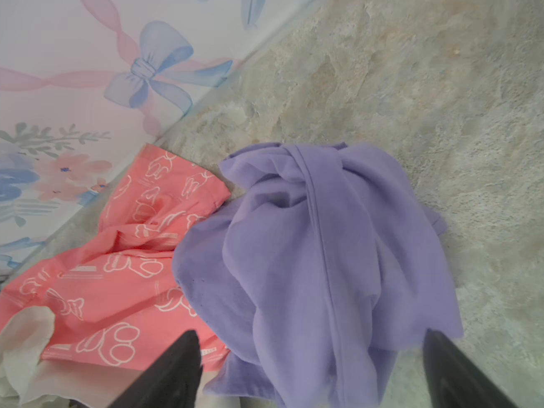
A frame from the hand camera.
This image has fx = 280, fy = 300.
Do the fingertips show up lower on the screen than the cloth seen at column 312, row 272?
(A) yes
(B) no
(A)
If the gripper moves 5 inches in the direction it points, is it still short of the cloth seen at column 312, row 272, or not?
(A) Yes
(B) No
(B)
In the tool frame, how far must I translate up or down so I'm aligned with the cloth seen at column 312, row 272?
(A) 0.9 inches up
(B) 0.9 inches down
(B)
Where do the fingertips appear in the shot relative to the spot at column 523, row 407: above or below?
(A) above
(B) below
(A)
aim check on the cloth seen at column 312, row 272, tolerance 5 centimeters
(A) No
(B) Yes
(B)
